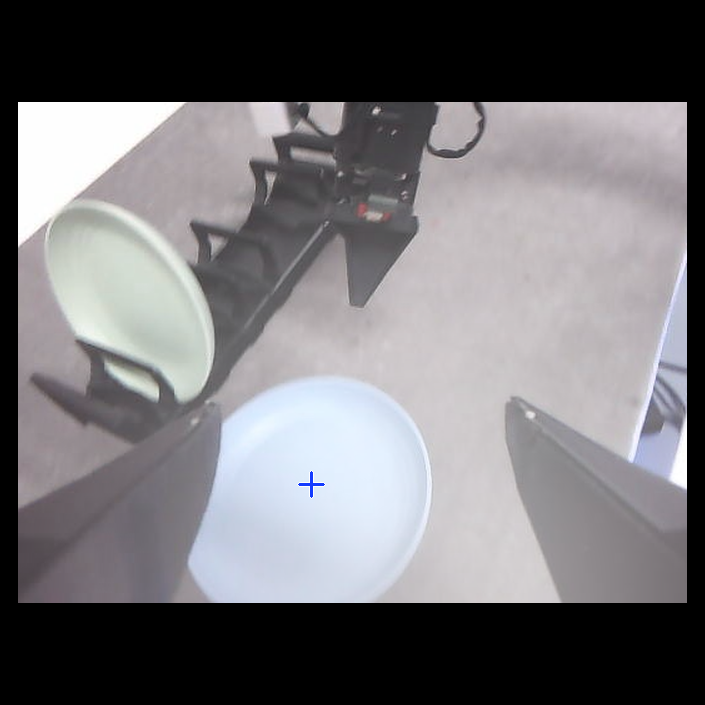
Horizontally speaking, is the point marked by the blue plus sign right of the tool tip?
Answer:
No
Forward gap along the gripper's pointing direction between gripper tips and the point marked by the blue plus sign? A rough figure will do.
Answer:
Around 278 millimeters
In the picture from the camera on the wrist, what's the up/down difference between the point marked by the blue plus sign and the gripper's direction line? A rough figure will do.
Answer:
Down: 230 millimeters
